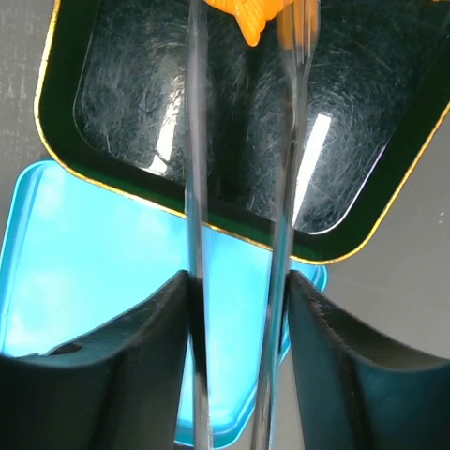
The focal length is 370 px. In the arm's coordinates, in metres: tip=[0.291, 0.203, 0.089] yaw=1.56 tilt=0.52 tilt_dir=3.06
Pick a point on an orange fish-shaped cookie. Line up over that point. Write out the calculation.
Orange fish-shaped cookie: pixel (258, 18)
Spot straight below the gripper: (236, 231)
Offset right in the picture ≈ 0.009 m
Offset up in the picture ≈ 0.103 m
Picture right, in the arm's axes = (cos(yaw), sin(yaw)) = (cos(1.56), sin(1.56)) = (0.011, 1.000)
Picture up, in the arm's axes = (-sin(yaw), cos(yaw)) = (-1.000, 0.011)
Move = offset right × picture right + offset up × picture up = 0.009 × (0.011, 1.000) + 0.103 × (-1.000, 0.011) = (-0.103, 0.010) m
Goal = tip + move = (0.291, 0.203) + (-0.103, 0.010) = (0.188, 0.213) m
Distance to move = √((-0.103)² + 0.010²) = 0.103 m
Lined up before the move (within 0.02 m)? 0.103 ≥ 0.02, so no
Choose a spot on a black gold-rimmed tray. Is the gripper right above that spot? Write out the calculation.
Black gold-rimmed tray: pixel (395, 61)
Spot straight below the gripper: (236, 231)
Offset right in the picture ≈ 0.080 m
Offset up in the picture ≈ 0.088 m
Picture right, in the arm's axes = (cos(yaw), sin(yaw)) = (cos(1.56), sin(1.56)) = (0.011, 1.000)
Picture up, in the arm's axes = (-sin(yaw), cos(yaw)) = (-1.000, 0.011)
Move = offset right × picture right + offset up × picture up = 0.080 × (0.011, 1.000) + 0.088 × (-1.000, 0.011) = (-0.087, 0.081) m
Goal = tip + move = (0.291, 0.203) + (-0.087, 0.081) = (0.204, 0.284) m
Distance to move = √((-0.087)² + 0.081²) = 0.119 m
Lined up (within 0.02 m)? 0.119 ≥ 0.02, so no
